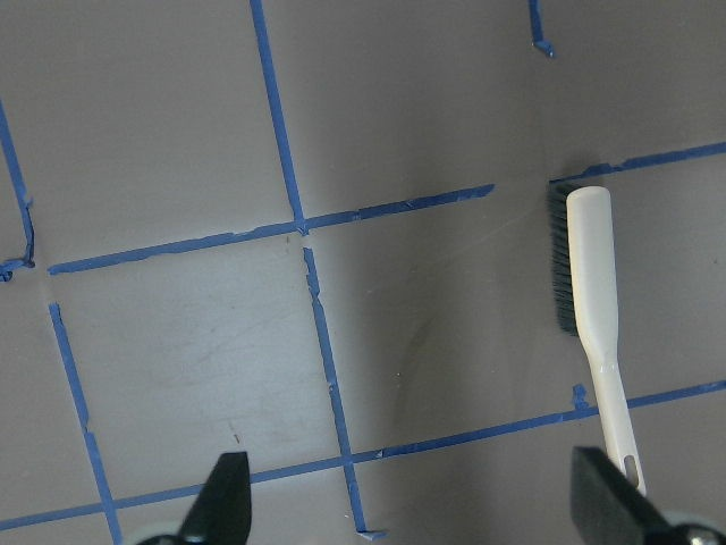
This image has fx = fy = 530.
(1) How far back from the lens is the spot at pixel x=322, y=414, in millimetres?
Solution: About 518 mm
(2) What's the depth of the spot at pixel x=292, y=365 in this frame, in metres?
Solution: About 0.509 m
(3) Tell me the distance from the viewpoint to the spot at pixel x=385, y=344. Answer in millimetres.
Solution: About 511 mm
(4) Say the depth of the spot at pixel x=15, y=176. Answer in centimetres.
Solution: About 46.9 cm
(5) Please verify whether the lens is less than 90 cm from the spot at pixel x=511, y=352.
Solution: Yes
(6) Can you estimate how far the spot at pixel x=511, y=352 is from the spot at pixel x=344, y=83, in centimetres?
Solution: About 30.0 cm
